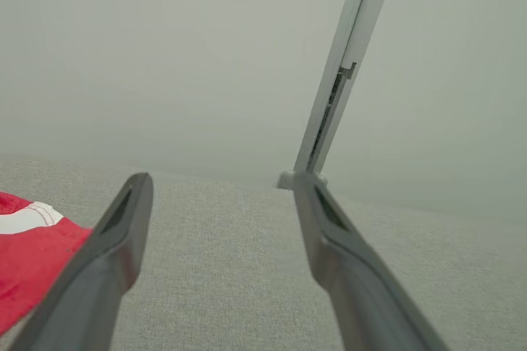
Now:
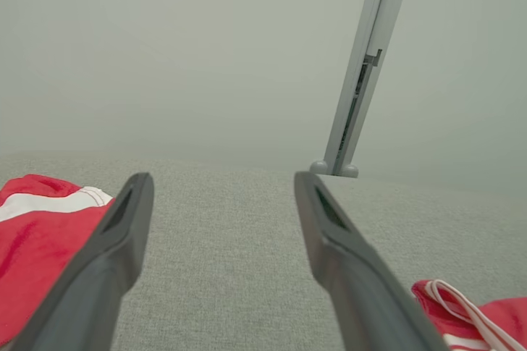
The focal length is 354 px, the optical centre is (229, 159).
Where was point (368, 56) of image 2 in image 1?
[342, 68]
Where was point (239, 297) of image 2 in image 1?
[189, 336]
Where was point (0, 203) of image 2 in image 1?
out of view
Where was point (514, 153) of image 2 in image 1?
[478, 171]
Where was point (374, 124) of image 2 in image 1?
[345, 136]
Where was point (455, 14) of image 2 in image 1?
[430, 32]
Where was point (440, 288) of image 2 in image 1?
hidden
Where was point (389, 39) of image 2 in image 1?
[365, 51]
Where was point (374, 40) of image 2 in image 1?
[349, 52]
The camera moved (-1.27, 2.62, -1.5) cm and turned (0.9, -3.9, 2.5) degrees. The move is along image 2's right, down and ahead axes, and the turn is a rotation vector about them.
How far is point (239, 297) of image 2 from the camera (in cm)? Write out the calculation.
Match in image 1: (189, 336)
Lens distortion: small
Corrected for the turn = (189, 336) rotated by (-0.9, 3.9, -2.5) degrees = (221, 343)
Shift in y = 343 - 297 = 46 px
Pixels from centre = 343 - 159 = 184 px
Depth = (focal length * move down - pixels from centre * move ahead) / shift = (354 * 2.62 - 184 * (-1.5)) / 46 = (927.48 - (-276)) / 46 = 1203.48 / 46 = 26.2 cm
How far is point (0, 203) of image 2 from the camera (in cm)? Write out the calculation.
Match in image 1: out of view, so can't triangulate
Depth ~ 30.2 cm
